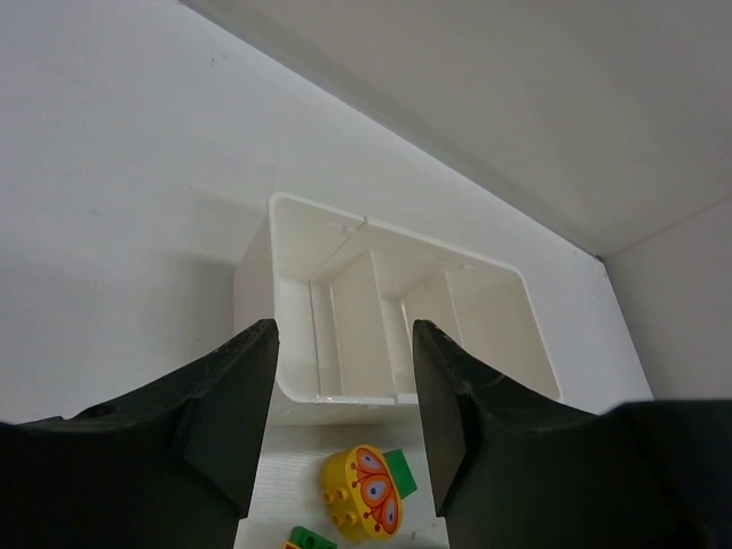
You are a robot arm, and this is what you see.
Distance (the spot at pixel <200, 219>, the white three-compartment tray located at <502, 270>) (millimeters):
282
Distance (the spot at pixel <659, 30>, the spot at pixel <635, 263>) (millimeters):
482
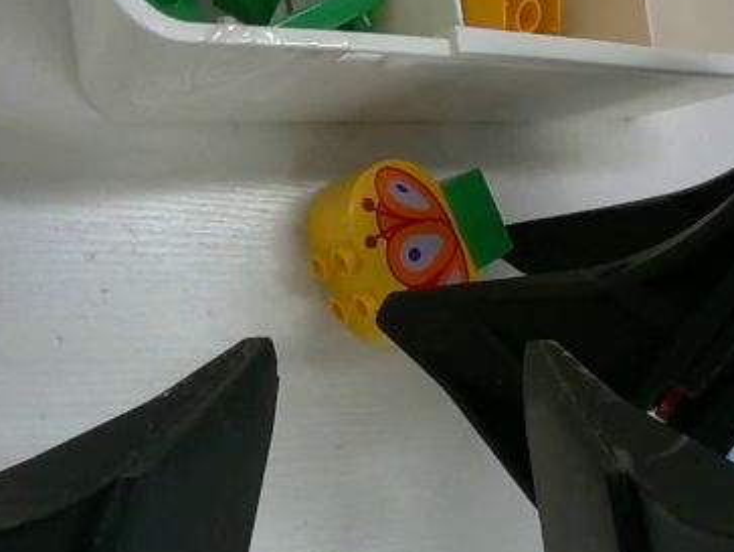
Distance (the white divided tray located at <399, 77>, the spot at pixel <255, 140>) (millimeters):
67
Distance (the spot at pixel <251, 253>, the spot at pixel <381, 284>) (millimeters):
45
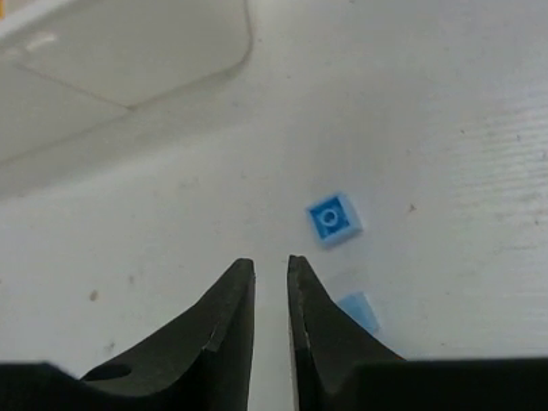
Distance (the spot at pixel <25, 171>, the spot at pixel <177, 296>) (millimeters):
125
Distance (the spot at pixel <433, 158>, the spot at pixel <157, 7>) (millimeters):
113
